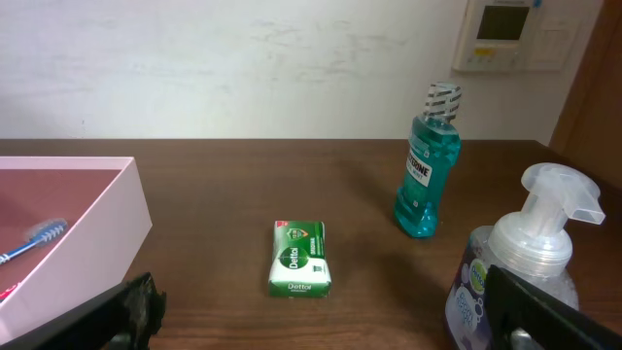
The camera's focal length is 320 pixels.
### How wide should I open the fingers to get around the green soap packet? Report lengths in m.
0.049 metres

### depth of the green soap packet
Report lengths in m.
0.285 metres

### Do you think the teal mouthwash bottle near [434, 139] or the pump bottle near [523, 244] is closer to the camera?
the pump bottle

